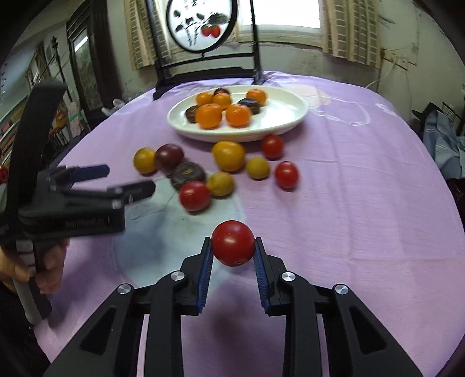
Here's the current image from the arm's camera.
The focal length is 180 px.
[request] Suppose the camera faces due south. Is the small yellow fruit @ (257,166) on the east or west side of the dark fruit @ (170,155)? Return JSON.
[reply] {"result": "west"}
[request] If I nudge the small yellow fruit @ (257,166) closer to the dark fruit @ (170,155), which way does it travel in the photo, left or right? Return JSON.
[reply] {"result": "left"}
